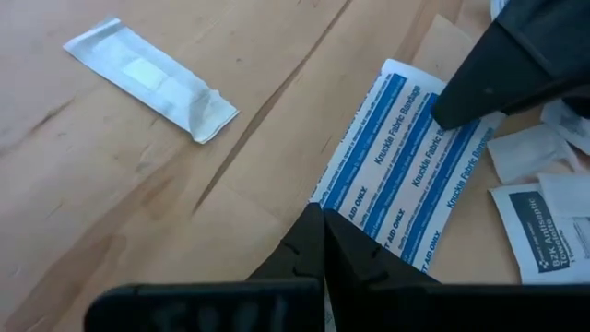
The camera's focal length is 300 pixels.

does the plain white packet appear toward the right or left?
Left.
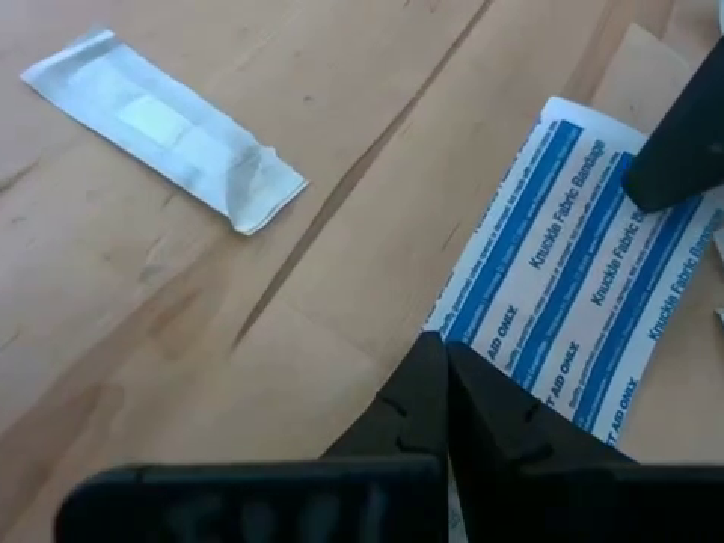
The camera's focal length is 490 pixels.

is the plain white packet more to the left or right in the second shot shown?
Left.
